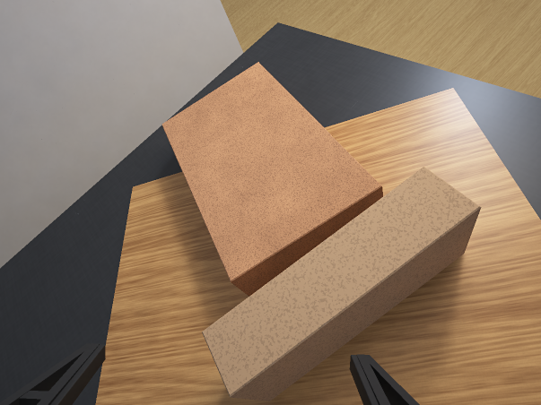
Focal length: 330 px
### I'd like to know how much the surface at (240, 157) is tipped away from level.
0°

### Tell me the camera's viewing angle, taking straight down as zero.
36°

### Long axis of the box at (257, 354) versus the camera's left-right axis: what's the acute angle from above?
32°

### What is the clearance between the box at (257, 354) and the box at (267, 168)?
2 centimetres

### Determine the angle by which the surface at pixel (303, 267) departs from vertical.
90°

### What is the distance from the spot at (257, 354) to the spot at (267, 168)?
16 centimetres

